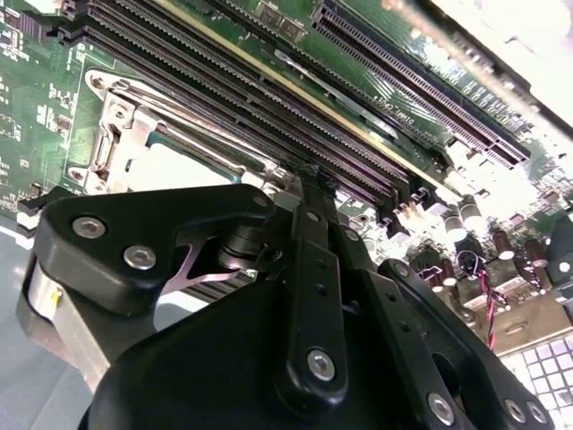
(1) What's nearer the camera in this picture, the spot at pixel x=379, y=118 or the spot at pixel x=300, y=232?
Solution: The spot at pixel x=300, y=232.
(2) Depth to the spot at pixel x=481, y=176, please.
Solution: 5.6 inches.
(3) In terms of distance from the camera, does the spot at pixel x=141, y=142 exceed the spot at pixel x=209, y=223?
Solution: Yes.
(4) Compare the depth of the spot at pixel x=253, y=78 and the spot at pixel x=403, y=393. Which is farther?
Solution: The spot at pixel x=253, y=78.
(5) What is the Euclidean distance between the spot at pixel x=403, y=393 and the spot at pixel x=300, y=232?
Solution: 2.0 inches.
